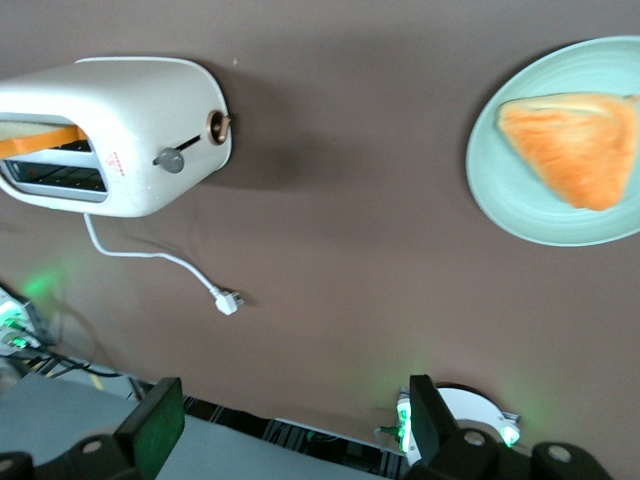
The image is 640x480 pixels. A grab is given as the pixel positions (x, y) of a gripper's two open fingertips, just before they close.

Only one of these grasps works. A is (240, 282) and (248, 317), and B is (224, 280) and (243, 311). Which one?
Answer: B

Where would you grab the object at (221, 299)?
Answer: [[210, 296], [240, 286]]

